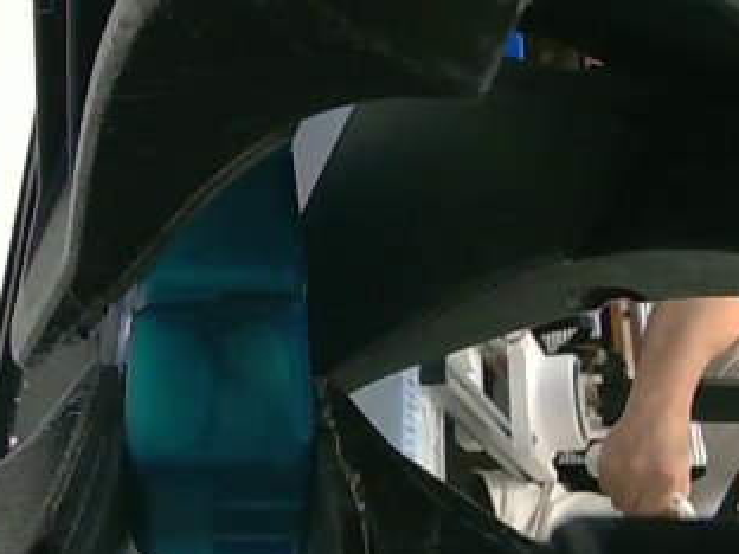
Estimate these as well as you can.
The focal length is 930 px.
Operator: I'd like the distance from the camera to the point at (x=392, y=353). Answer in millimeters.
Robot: It's 141 mm away.
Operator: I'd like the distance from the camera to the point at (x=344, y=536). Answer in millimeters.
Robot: It's 82 mm away.
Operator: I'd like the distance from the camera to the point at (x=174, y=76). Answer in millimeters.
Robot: It's 84 mm away.
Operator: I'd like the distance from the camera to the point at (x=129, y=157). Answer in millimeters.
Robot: It's 98 mm away.
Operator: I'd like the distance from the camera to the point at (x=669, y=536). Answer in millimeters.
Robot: It's 38 mm away.
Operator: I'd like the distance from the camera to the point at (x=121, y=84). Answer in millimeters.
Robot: It's 87 mm away.
